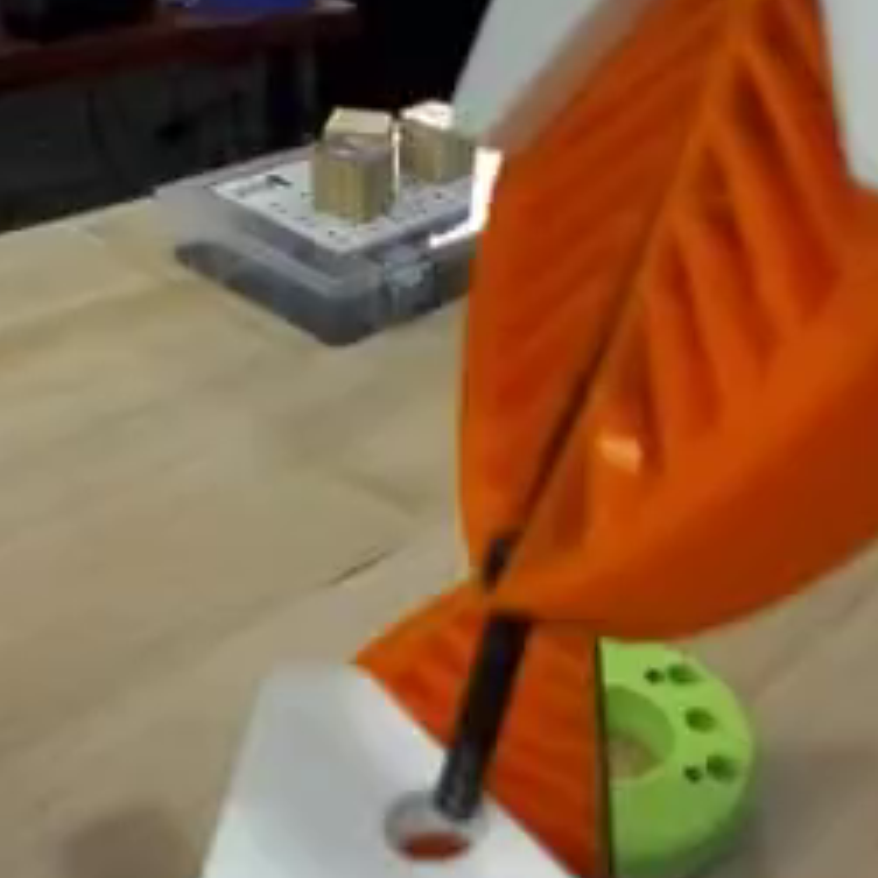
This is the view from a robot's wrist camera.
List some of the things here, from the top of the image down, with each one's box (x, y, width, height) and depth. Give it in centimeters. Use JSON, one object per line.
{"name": "wooden block", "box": [399, 101, 77, 84], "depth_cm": 62.6}
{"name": "wooden block", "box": [322, 108, 73, 42], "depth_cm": 59.6}
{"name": "wooden block", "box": [311, 136, 88, 88], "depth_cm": 58.4}
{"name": "clear plastic box", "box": [154, 150, 343, 196], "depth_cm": 59.6}

